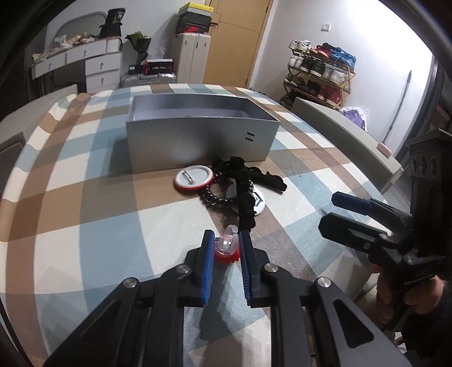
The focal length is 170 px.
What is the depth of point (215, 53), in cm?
167.7
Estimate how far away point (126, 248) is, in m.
0.119
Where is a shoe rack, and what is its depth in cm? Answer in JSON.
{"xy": [319, 76], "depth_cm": 111.0}
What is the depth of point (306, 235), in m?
0.167
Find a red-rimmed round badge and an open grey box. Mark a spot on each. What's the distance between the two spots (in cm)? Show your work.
Red-rimmed round badge: at (193, 178), depth: about 17.9 cm
Open grey box: at (198, 141), depth: about 18.1 cm
Offset across the image: about 4.0 cm
Depth offset = 18.1 - 17.9 = 0.2 cm
Straight-line distance = sqrt(offset across the image^2 + depth offset^2) = sqrt(4.0^2 + 0.2^2) = 4.0 cm
